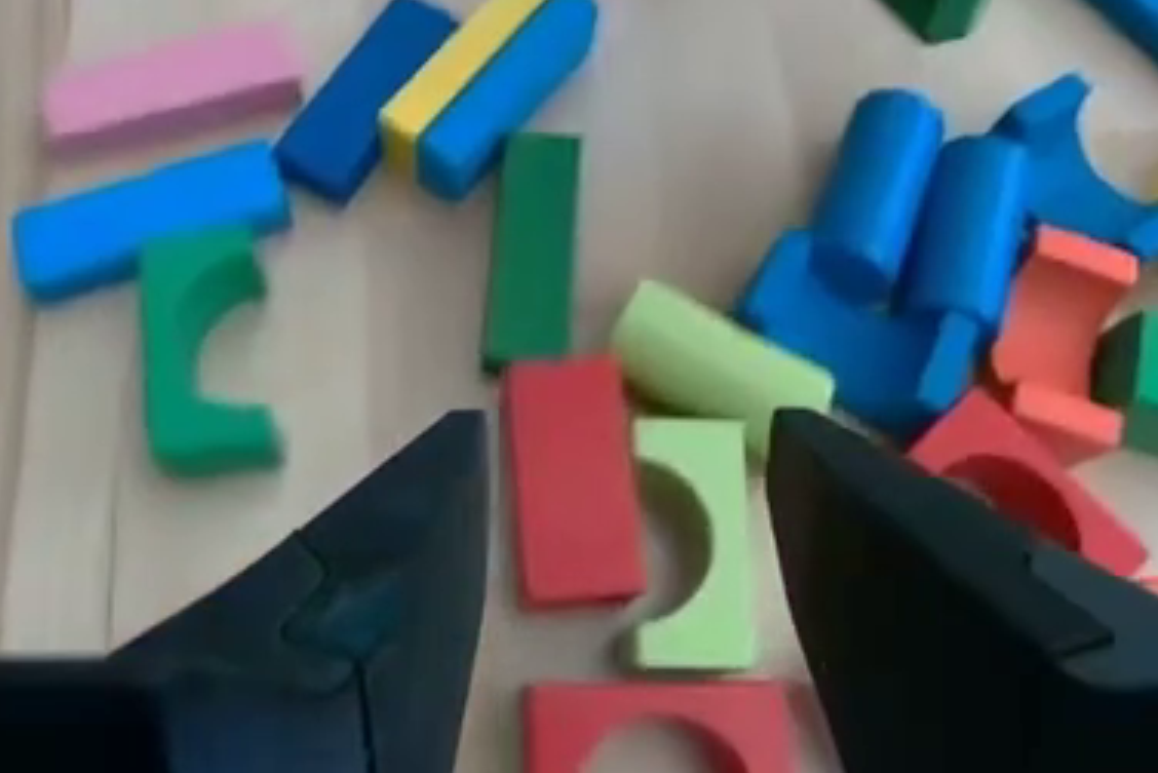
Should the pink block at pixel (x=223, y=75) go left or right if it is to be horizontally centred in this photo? right
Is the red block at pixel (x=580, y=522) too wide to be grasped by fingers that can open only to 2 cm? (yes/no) yes
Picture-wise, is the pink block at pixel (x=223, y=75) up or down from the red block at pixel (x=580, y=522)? up
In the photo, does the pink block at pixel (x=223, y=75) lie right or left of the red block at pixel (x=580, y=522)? left
